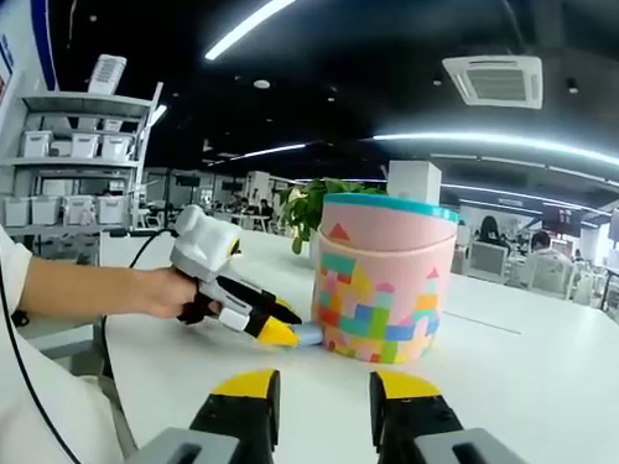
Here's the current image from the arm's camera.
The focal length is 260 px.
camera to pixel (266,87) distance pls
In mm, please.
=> 3248 millimeters
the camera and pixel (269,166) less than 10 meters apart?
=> yes
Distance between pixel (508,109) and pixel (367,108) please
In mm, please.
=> 2022 millimeters
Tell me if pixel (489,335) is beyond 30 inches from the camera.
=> no
